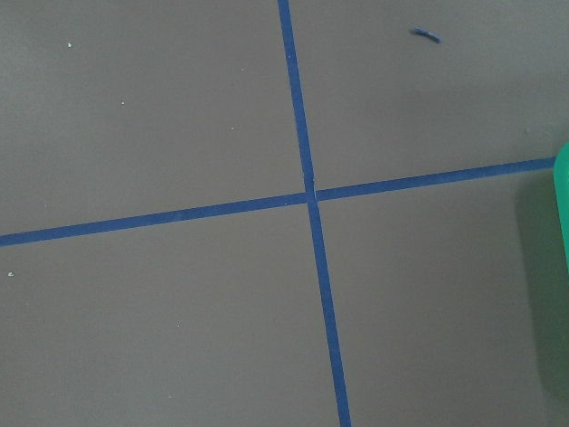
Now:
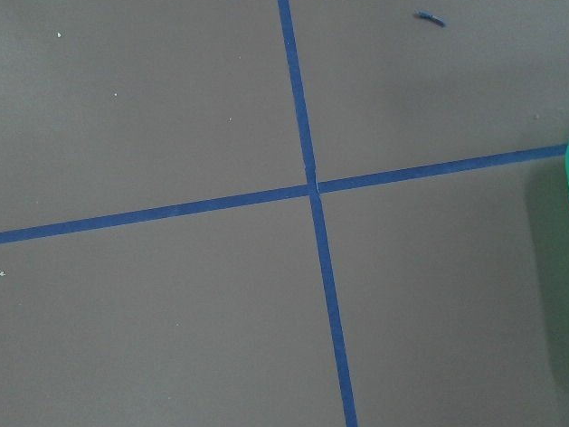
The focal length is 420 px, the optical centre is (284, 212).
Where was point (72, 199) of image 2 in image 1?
[79, 203]
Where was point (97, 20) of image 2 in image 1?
[105, 31]
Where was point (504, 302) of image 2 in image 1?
[493, 308]
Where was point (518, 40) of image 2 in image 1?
[510, 56]
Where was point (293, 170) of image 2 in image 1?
[292, 178]
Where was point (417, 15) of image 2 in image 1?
[413, 32]
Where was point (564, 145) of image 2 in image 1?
[553, 158]
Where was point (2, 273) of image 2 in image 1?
[10, 274]
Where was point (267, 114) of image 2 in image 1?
[268, 124]
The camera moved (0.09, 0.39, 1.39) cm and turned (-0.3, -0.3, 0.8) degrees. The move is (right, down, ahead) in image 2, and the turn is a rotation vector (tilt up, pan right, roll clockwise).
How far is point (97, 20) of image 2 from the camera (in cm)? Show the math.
In image 1: (105, 31)
Lens distortion: small
With the camera's turn undone = (105, 31) rotated by (0.3, 0.3, -0.8) degrees = (105, 31)
Parallax in y = 31 - 20 = 11 px
Pixels from centre = 31 - 212 = -181 px
Depth = (focal length * move down - pixels from centre * move ahead) / parallax = (420 * 0.39 - (-181) * 1.39) / 11 = (163.8 - (-251.59)) / 11 = 415.39 / 11 = 37.8 cm
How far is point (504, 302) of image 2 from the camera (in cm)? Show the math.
In image 1: (493, 308)
Lens distortion: small
With the camera's turn undone = (493, 308) rotated by (0.3, 0.3, -0.8) degrees = (497, 303)
Parallax in x = 497 - 504 = -7 px, too small to triangulate
Depth by eye: about 36.9 cm
